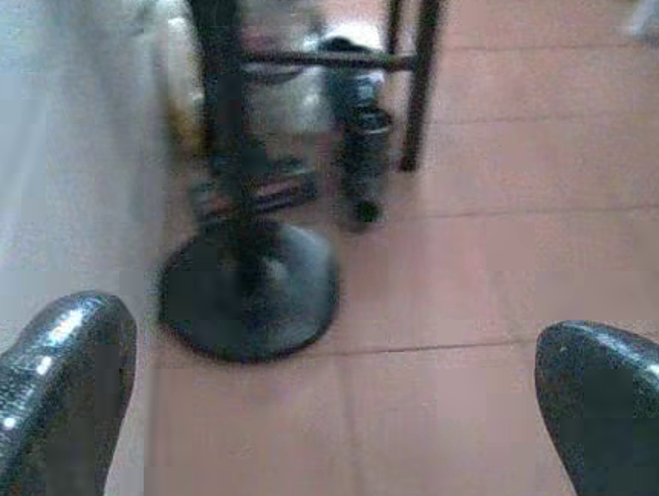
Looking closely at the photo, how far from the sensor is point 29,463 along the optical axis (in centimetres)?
6.0

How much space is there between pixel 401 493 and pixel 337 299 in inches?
11.84

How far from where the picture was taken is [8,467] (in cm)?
5.7

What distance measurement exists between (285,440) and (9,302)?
0.516 meters

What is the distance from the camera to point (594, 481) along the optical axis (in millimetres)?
86

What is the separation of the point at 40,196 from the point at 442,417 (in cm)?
61.2

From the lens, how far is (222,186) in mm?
1083

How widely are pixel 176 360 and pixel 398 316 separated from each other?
34.0 centimetres

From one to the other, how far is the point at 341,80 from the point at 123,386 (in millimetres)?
1074

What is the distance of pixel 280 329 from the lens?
2.950 ft

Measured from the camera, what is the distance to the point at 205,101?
1055mm

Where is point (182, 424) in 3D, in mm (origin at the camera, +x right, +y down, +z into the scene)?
(-202, 244, 831)

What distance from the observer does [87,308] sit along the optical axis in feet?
0.282

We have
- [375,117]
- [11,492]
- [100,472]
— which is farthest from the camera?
[375,117]

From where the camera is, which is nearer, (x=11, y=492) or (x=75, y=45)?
(x=11, y=492)

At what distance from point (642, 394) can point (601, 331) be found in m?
0.015

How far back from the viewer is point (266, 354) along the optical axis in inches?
34.66

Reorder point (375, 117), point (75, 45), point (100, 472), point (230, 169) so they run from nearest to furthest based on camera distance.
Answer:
point (100, 472), point (75, 45), point (230, 169), point (375, 117)

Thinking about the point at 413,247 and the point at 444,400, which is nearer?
the point at 444,400

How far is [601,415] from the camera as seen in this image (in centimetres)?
8.5

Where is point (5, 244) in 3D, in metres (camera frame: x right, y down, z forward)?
(-0.206, -0.003, 0.384)

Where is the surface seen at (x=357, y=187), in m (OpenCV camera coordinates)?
(0.044, -0.095, 1.004)
